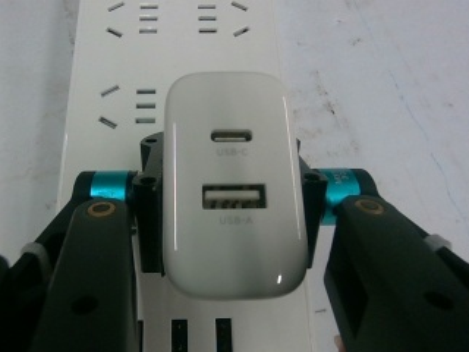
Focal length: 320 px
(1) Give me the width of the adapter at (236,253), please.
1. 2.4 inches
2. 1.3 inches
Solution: 2. 1.3 inches
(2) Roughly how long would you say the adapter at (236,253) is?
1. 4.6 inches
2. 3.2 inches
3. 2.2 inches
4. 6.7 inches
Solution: 3. 2.2 inches
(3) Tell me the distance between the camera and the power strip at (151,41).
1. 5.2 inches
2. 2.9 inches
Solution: 1. 5.2 inches
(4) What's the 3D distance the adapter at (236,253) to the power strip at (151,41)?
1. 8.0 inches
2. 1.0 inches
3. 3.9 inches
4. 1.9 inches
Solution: 3. 3.9 inches
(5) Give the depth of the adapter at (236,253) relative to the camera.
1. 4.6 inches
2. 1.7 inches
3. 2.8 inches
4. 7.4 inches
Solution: 3. 2.8 inches
